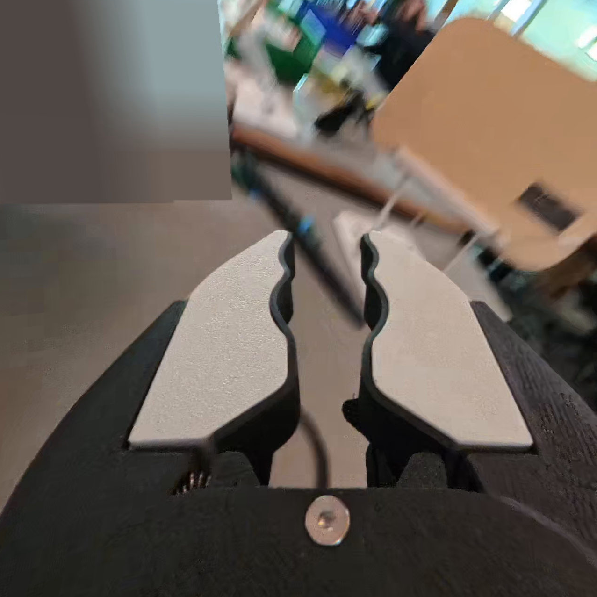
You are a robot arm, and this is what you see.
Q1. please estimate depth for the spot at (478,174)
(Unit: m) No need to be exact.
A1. 0.48 metres

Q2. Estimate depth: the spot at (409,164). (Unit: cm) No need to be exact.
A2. 52 centimetres

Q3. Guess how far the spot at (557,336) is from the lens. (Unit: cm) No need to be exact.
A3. 218 centimetres

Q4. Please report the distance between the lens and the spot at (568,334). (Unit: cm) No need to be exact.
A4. 214 centimetres

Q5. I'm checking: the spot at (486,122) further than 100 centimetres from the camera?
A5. no

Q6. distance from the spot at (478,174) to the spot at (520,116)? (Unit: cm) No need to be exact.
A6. 9 centimetres

